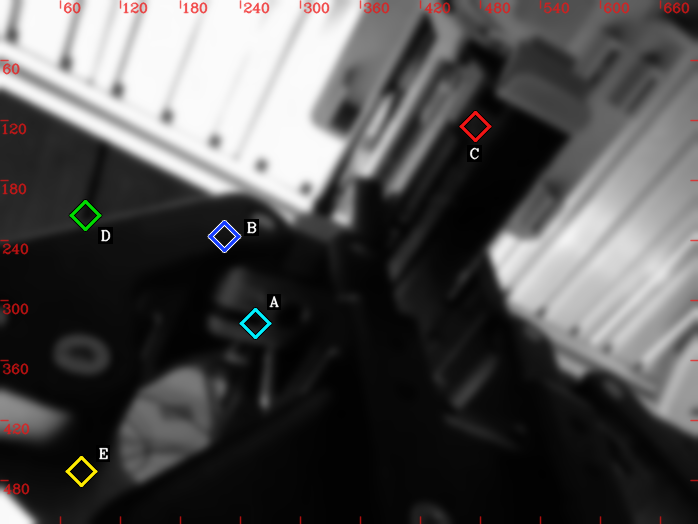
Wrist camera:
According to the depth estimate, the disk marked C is 13 centimeters from the camera.
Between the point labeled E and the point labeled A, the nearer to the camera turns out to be the point labeled E.
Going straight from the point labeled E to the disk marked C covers 10 centimeters.
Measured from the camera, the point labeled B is 10 centimeters away.
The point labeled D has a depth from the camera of 137 centimeters.
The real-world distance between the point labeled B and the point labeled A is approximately 2 centimeters.
